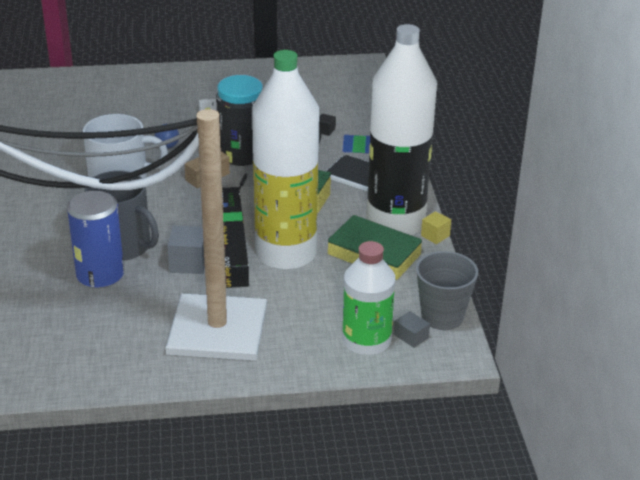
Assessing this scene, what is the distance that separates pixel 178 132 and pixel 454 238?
1320mm

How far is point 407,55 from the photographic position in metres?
1.594

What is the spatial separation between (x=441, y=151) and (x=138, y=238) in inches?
73.95

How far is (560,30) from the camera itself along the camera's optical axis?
6.923 feet

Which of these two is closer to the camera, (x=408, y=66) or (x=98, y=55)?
(x=408, y=66)

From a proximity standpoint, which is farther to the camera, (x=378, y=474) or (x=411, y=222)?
(x=378, y=474)

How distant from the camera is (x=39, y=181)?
1.444 meters

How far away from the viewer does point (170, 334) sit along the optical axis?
1.534m

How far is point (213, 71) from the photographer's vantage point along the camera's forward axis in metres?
2.139

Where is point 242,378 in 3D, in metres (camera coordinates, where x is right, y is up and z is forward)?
(-0.097, -0.173, 1.491)

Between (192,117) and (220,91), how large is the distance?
195 mm

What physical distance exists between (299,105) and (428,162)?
0.245 m

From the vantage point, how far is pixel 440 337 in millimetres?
1560

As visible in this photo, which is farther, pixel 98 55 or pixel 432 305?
pixel 98 55

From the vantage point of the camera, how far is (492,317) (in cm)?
283.5

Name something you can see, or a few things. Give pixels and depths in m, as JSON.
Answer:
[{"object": "sponge", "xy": [367, 230], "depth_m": 1.704}, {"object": "cup", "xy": [443, 300], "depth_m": 1.531}]

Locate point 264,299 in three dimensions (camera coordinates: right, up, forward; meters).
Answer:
(-0.074, -0.080, 1.594)

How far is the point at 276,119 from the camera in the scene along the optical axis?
1536mm
